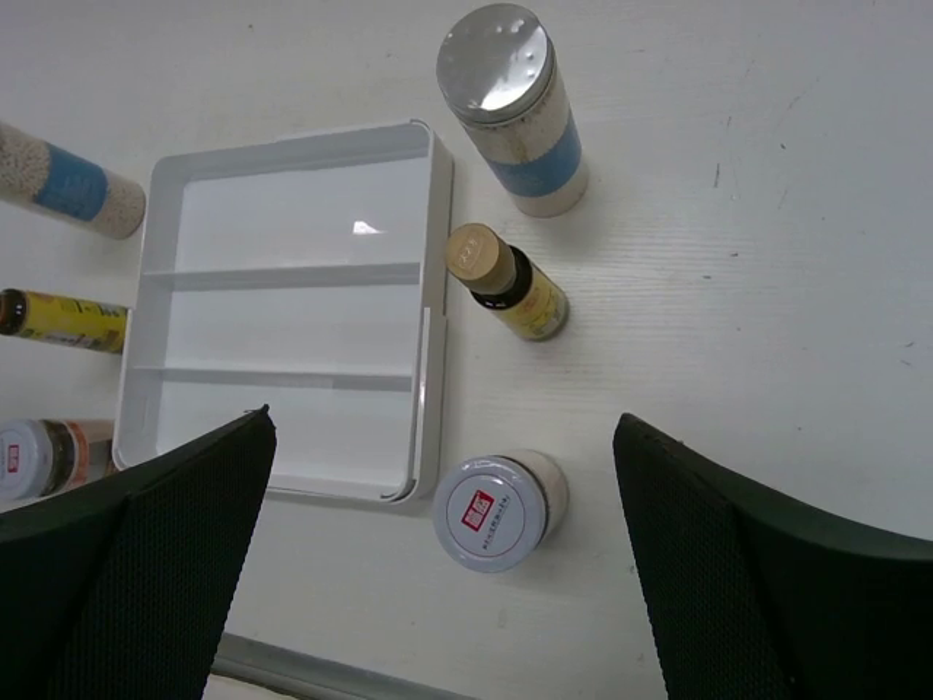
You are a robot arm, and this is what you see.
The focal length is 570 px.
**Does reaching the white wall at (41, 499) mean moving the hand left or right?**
White wall not visible.

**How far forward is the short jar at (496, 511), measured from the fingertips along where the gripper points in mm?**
48

